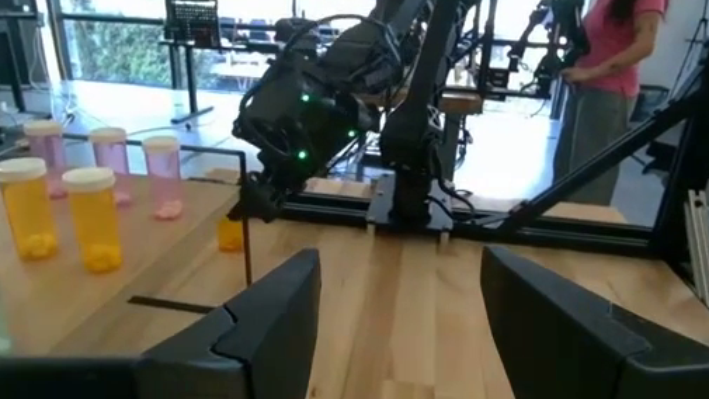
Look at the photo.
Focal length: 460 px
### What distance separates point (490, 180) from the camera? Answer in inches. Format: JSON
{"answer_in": 109.5}

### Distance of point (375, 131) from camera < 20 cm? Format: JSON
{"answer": false}

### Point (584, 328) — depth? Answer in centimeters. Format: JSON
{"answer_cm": 6.5}

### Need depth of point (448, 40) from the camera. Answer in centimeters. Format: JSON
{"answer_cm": 60.9}

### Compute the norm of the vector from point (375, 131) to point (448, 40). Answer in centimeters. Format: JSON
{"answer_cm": 19.2}

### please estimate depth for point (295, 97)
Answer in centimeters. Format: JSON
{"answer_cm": 43.6}

